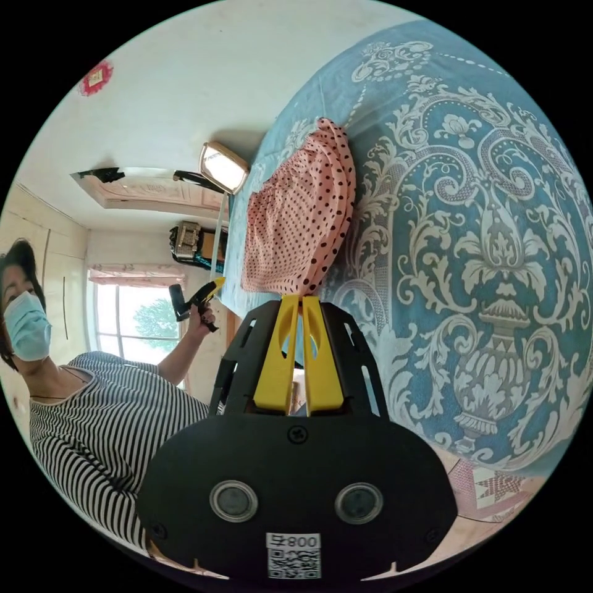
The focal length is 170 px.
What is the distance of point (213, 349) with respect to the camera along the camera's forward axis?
408.5 centimetres

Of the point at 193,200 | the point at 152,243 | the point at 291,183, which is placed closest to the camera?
the point at 291,183

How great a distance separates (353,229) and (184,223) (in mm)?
3394

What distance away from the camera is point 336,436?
0.044 m

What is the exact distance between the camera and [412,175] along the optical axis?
173 millimetres

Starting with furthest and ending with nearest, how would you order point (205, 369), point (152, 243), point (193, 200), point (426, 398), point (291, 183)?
point (205, 369) → point (152, 243) → point (193, 200) → point (291, 183) → point (426, 398)

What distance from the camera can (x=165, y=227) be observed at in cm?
275.8

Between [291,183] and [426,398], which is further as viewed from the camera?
[291,183]

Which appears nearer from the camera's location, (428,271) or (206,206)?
(428,271)

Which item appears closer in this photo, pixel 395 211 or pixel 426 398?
pixel 426 398

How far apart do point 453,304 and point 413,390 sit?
0.350 ft

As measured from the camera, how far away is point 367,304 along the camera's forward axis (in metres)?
0.241

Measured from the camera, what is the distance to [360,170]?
0.254 metres

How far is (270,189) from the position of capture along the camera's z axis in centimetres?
58.3

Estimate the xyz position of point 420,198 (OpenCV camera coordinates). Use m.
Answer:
(0.159, -0.134, 0.168)

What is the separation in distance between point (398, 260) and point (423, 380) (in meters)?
0.151

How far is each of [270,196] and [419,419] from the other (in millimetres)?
746

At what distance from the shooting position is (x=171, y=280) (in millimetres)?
3310

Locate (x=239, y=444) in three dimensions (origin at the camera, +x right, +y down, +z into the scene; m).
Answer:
(-0.019, 0.044, 0.041)

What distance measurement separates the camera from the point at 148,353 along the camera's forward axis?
336.8 centimetres

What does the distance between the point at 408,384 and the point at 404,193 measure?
0.827 feet

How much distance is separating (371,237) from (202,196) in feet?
8.707

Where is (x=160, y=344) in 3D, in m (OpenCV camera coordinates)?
(-3.541, 1.112, 3.531)
